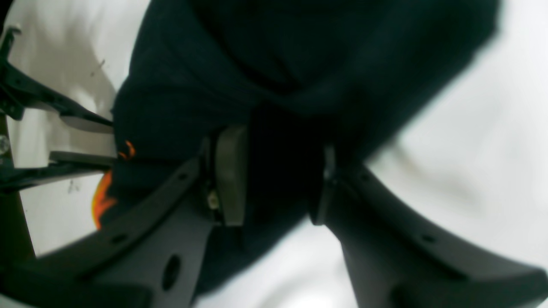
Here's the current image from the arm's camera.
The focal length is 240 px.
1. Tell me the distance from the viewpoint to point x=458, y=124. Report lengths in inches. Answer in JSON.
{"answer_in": 4.6}
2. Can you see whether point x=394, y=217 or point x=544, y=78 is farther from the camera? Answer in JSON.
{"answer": "point x=544, y=78"}
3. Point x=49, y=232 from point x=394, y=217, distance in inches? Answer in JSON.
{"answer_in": 13.0}
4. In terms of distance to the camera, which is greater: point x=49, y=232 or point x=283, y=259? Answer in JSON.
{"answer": "point x=49, y=232"}
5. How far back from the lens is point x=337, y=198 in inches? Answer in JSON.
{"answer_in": 3.5}
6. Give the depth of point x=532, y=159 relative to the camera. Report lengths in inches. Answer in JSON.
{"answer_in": 4.1}
